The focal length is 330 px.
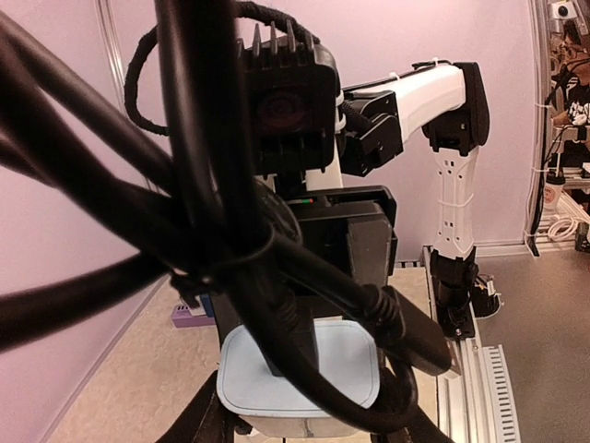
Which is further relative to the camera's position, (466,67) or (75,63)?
(75,63)

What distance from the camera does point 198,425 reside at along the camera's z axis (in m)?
0.064

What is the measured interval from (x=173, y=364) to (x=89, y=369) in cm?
23.5

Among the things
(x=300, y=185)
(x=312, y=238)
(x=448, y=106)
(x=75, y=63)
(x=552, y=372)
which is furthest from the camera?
(x=75, y=63)

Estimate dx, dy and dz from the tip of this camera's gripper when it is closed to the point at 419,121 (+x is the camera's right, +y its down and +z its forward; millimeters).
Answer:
(123, -152, 207)

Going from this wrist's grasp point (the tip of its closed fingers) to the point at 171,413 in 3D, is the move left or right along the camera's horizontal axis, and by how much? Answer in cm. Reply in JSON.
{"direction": "left", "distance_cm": 22.6}

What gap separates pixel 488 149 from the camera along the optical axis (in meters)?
0.638

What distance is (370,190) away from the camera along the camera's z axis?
0.518 feet

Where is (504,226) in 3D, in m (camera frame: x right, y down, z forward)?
(0.532, 0.012, 0.714)

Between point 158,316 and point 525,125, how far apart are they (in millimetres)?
988

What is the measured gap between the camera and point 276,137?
0.108m

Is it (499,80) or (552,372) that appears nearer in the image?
(552,372)

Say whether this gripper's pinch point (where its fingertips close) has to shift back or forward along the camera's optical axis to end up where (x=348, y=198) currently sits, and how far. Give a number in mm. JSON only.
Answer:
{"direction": "forward", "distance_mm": 62}

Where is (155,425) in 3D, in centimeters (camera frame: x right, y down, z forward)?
(-25.3, 36.6, 46.8)

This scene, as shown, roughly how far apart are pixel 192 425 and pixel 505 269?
0.784 meters

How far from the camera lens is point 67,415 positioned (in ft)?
1.574

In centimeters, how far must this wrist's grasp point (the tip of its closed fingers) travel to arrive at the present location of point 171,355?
64.0

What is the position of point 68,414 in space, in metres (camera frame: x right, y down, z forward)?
(-0.479, 0.405, 0.483)

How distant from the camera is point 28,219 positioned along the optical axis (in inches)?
20.03

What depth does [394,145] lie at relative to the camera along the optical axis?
252mm

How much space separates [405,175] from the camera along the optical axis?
0.725 meters

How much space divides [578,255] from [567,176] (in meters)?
0.510

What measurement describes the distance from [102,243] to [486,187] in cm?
94.2

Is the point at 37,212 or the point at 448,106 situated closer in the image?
the point at 448,106

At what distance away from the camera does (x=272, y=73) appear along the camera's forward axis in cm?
9.1

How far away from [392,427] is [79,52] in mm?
916

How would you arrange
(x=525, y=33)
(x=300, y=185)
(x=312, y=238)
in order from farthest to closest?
(x=525, y=33) > (x=300, y=185) > (x=312, y=238)
